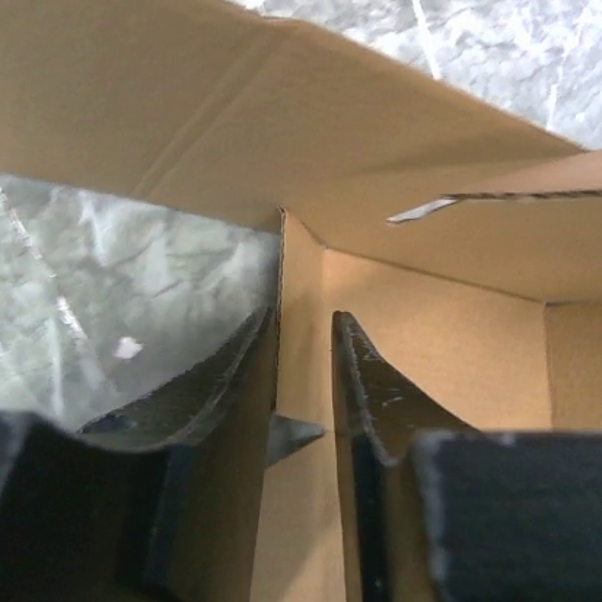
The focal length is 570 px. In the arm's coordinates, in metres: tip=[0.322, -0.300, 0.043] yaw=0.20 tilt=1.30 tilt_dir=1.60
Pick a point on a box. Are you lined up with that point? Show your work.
Box: pixel (25, 54)
Going straight down, the gripper lands at: (259, 343)
Error right in the image ≈ -0.074 m
Error up in the image ≈ 0.029 m
Image right, in the arm's axes = (cos(yaw), sin(yaw)) = (cos(0.20), sin(0.20)) = (0.980, 0.199)
Image up, in the arm's axes = (-sin(yaw), cos(yaw)) = (-0.199, 0.980)
Move = error right · image right + error up · image up = -0.074 · (0.980, 0.199) + 0.029 · (-0.199, 0.980) = (-0.078, 0.014) m
Goal = tip + move = (0.322, -0.300) + (-0.078, 0.014) = (0.244, -0.286) m
Distance to move = √((-0.078)² + 0.014²) = 0.079 m
Lined up (within 0.02 m)? 0.079 ≥ 0.02, so no
